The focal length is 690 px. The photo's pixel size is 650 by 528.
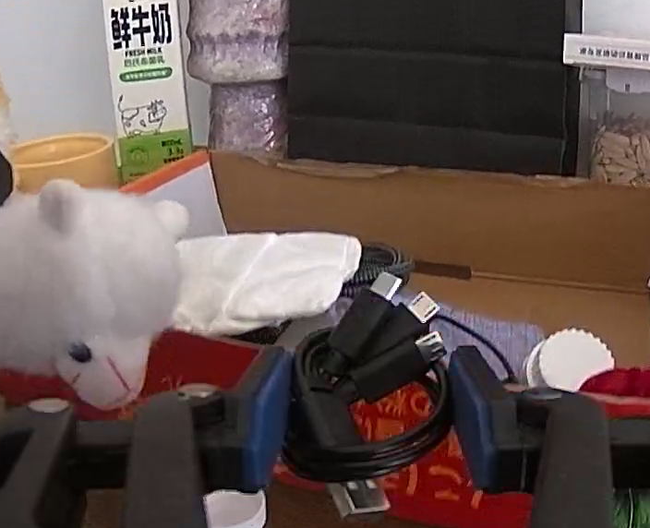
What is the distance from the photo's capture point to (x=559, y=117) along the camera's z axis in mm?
515

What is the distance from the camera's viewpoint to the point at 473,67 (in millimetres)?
536

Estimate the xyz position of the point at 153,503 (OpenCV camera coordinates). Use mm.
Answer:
(-18, 26, 69)

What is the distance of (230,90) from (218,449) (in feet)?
1.97

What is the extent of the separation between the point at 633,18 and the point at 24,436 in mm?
623

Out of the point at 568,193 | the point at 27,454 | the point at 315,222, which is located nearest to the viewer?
the point at 27,454

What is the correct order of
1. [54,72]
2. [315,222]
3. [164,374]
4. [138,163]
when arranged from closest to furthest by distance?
1. [164,374]
2. [315,222]
3. [138,163]
4. [54,72]

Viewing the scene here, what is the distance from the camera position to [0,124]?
201 mm

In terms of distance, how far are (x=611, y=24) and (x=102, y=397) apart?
0.56 metres

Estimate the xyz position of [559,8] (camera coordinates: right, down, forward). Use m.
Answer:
(0.179, -0.194, 0.479)

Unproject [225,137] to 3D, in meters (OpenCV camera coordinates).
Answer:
(-0.100, -0.126, 0.678)

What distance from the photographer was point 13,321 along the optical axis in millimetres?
181

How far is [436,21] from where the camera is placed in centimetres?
53.8

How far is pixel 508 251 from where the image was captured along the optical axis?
1.389 ft

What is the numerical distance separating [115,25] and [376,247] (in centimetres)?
38.6

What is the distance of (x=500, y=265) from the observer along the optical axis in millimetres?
430

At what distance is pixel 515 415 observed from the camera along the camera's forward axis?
0.10 meters

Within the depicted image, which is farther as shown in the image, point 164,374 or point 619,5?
point 619,5

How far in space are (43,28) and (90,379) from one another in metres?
0.86

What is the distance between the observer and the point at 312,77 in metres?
0.61

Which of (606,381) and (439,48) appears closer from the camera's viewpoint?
(606,381)

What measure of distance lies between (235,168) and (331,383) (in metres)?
0.36

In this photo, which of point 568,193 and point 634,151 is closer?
point 568,193
